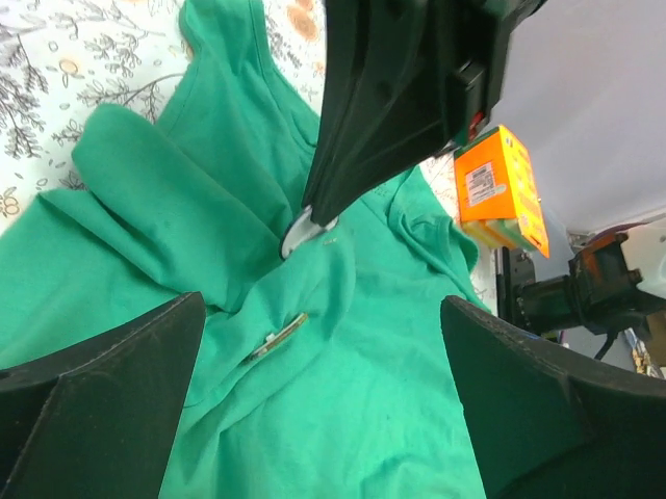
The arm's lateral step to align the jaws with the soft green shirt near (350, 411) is 1.8 cm right.
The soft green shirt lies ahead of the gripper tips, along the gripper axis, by 1.2 cm.
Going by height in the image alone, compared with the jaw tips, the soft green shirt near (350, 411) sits lower.
